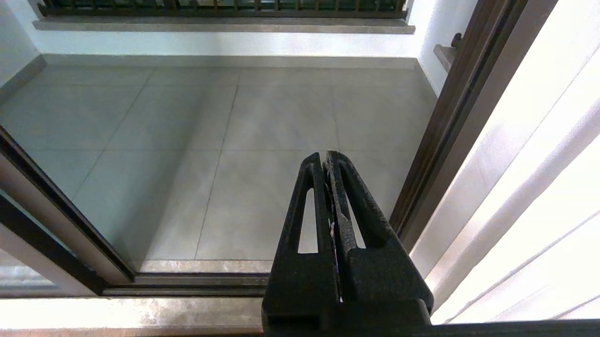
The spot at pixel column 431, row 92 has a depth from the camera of 1.8 metres.
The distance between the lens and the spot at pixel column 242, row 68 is 1.9 metres.
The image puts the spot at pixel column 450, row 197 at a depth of 0.6 metres.
